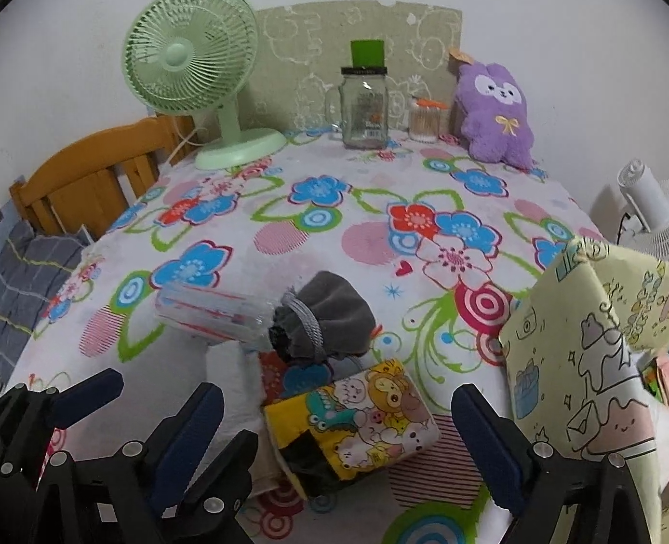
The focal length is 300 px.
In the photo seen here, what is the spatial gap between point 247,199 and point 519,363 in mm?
329

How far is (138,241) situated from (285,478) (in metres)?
0.32

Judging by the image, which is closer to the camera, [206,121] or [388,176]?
[388,176]

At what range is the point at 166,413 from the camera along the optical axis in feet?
0.50

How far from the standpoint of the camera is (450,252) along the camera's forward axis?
250mm

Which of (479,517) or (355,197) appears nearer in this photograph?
(479,517)

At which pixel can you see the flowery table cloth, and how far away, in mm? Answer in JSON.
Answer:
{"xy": [349, 224], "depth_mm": 288}

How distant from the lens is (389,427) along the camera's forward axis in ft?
0.41

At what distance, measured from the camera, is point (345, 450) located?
11.6cm

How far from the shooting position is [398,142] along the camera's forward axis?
19.01 inches

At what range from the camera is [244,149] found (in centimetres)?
44.7

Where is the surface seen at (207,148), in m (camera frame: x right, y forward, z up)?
(-0.236, 0.488, 0.237)

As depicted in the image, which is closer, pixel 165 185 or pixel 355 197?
pixel 355 197

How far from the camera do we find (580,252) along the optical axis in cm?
9.6

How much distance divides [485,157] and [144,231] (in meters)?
0.51

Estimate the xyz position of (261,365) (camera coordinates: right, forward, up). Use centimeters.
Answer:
(-4.7, 18.0, -5.9)

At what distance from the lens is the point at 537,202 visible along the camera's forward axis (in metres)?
0.33

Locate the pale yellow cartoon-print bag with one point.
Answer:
(595,360)

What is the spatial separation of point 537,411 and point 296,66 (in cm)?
62.4
